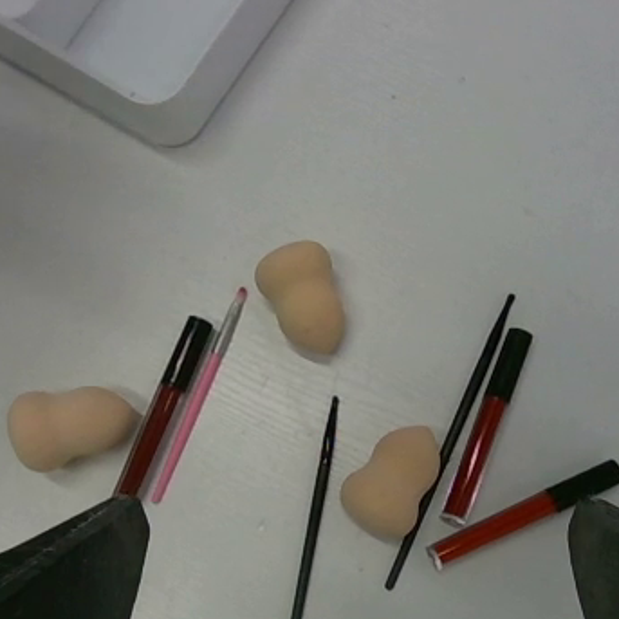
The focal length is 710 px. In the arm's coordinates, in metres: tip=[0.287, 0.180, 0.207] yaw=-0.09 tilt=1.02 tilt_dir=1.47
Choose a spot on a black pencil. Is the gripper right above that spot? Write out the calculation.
Black pencil: pixel (307, 560)
Where the gripper would land: (353, 524)
Gap right in the image ≈ -0.023 m
Gap up in the image ≈ -0.017 m
Image right, in the arm's axes = (cos(yaw), sin(yaw)) = (cos(-0.09), sin(-0.09)) = (0.996, -0.090)
Image up, in the arm's axes = (-sin(yaw), cos(yaw)) = (0.090, 0.996)
Move = gap right × image right + gap up × image up = -0.023 × (0.996, -0.090) + (-0.017) × (0.090, 0.996) = (-0.024, -0.015) m
New position = tip + move = (0.287, 0.180) + (-0.024, -0.015) = (0.263, 0.165) m
Distance to move = √((-0.024)² + (-0.015)²) = 0.028 m
Lined up (within 0.02 m)? 0.028 ≥ 0.02, so no
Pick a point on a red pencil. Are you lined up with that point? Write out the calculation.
Red pencil: pixel (170, 403)
Where the gripper would land: (353, 524)
Gap right in the image ≈ -0.091 m
Gap up in the image ≈ 0.059 m
Image right, in the arm's axes = (cos(yaw), sin(yaw)) = (cos(-0.09), sin(-0.09)) = (0.996, -0.090)
Image up, in the arm's axes = (-sin(yaw), cos(yaw)) = (0.090, 0.996)
Move = gap right × image right + gap up × image up = -0.091 × (0.996, -0.090) + 0.059 × (0.090, 0.996) = (-0.085, 0.067) m
New position = tip + move = (0.287, 0.180) + (-0.085, 0.067) = (0.202, 0.247) m
Distance to move = √((-0.085)² + 0.067²) = 0.108 m
Lined up (within 0.02 m)? 0.108 ≥ 0.02, so no
